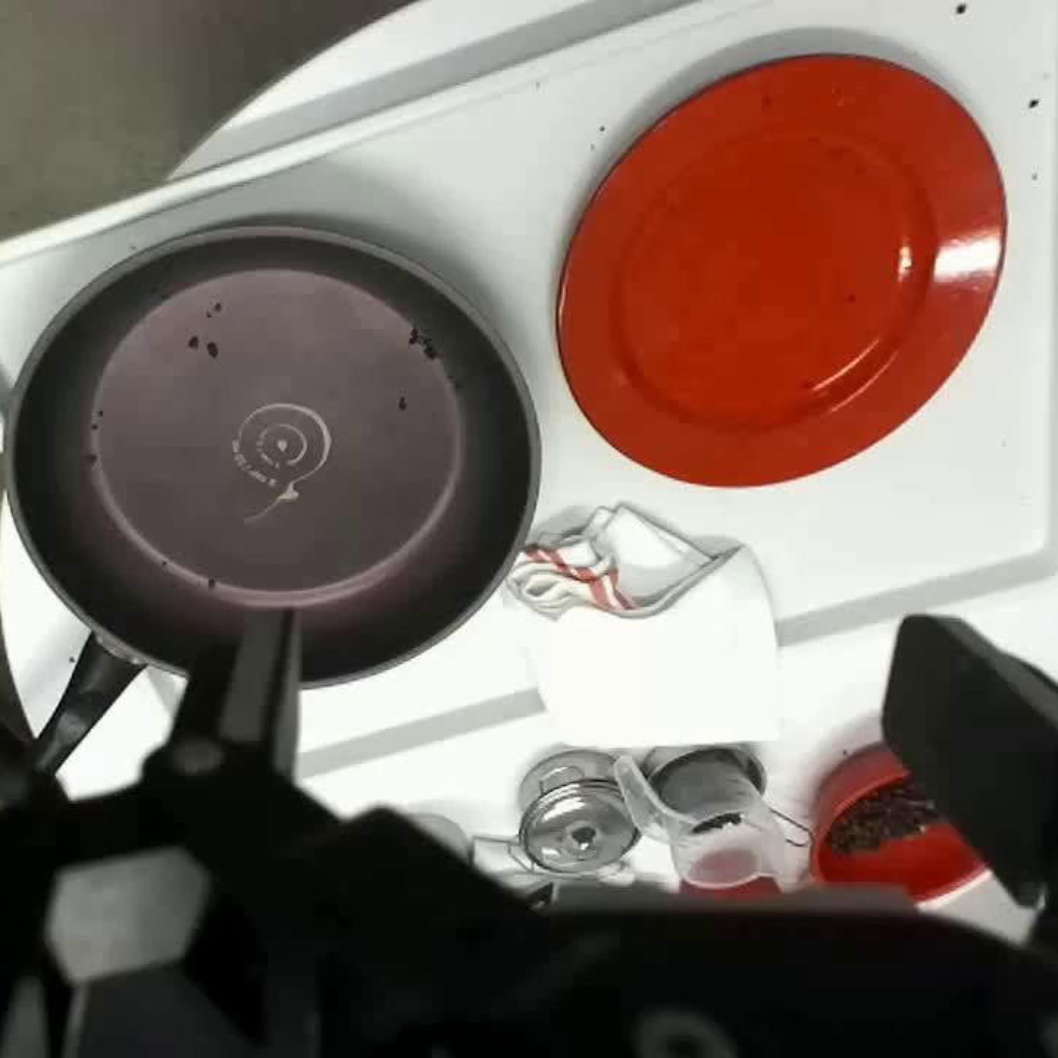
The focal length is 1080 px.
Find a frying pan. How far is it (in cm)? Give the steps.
Position in the image: (271, 431)
Opposite edges: (20, 534), (519, 379)
Apparent span = sqrt((519 - 20)^2 + (534 - 379)^2) = 523 px
Actual span: about 31.4 cm
Depth = focal length * actual span / apparent span = 1080 * 31.4 / 523 = 64.8 cm
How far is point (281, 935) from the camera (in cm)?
9.6
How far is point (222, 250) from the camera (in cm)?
59.1
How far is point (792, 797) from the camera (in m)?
0.885
